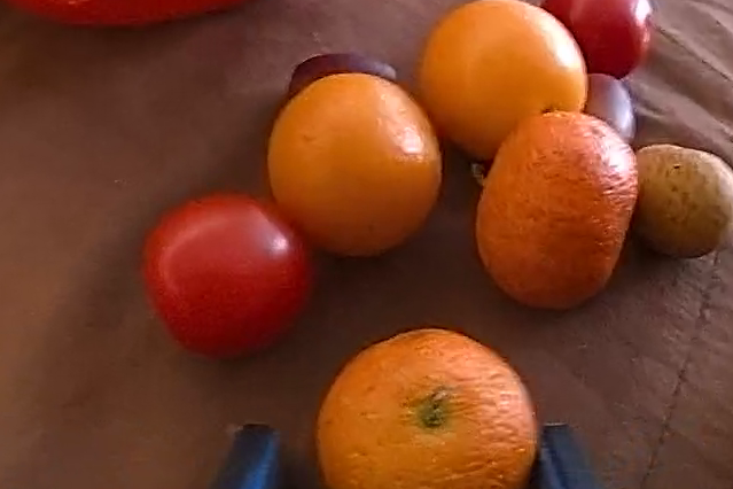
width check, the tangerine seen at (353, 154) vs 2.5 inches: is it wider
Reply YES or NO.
NO.
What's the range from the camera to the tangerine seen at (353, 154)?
Maybe 5.2 inches.
